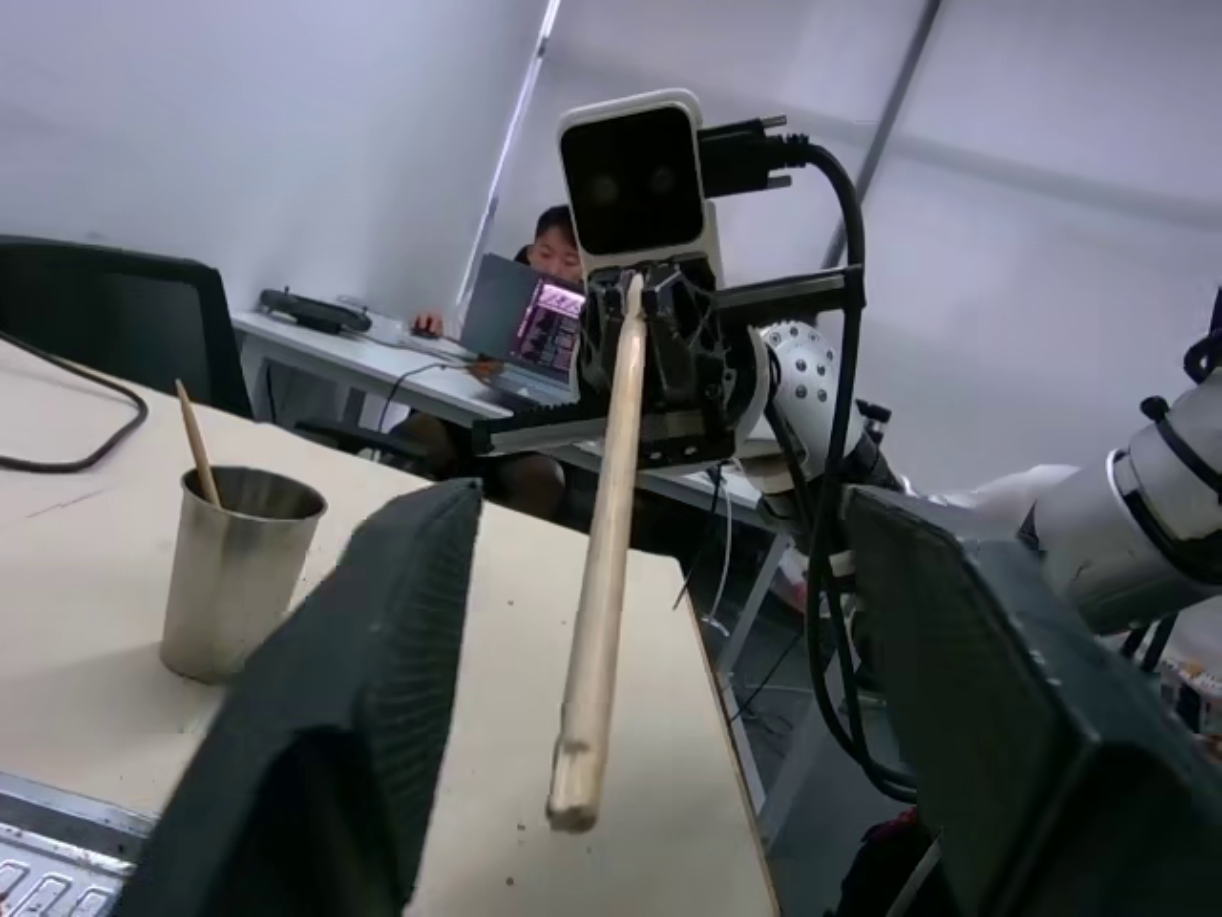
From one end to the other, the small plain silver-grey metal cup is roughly 9.8cm.
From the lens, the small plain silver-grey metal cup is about 33.3cm away.
